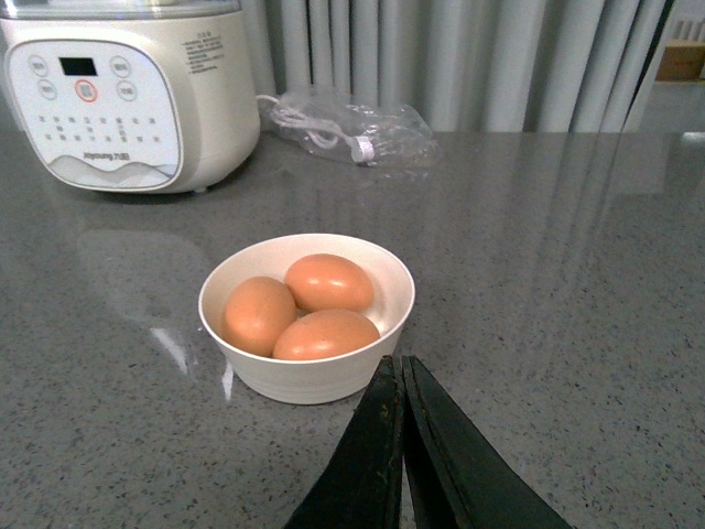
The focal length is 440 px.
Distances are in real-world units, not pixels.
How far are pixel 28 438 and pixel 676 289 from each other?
42.2cm

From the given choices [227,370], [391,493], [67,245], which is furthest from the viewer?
[67,245]

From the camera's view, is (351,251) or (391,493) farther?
(351,251)

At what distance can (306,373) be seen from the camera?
0.20 metres

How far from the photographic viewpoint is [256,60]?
0.62 metres

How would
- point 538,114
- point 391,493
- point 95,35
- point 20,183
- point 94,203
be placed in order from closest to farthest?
point 391,493 → point 95,35 → point 94,203 → point 20,183 → point 538,114

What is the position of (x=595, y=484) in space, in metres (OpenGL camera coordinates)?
(0.110, -0.097, -0.197)

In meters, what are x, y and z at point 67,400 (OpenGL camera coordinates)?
(-0.157, -0.072, -0.239)

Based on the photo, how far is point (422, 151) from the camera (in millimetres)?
530

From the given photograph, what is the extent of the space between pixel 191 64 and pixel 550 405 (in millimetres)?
387

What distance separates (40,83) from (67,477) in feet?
1.12

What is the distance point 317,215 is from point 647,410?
302mm

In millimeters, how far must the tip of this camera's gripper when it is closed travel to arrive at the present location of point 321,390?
126

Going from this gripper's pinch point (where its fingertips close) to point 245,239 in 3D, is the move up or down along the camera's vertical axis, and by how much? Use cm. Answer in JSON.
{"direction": "up", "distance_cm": 4.9}

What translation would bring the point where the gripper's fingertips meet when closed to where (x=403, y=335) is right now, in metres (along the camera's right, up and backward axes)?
(0.024, -0.020, -0.181)

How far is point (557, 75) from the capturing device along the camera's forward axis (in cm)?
64.1

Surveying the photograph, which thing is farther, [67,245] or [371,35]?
[371,35]

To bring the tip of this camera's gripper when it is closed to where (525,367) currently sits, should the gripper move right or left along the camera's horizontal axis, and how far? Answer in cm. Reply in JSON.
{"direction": "right", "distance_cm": 9.4}

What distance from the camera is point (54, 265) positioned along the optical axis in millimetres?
355

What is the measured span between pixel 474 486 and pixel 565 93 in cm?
72.2

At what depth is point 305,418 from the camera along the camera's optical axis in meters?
0.23

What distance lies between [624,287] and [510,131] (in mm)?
422

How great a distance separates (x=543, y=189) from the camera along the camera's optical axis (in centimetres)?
48.2

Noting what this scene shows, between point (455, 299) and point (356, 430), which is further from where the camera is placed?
point (455, 299)

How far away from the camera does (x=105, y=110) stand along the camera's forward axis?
38.3 cm

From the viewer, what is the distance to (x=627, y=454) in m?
0.21

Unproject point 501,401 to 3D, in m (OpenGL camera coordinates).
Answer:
(0.080, -0.071, -0.236)
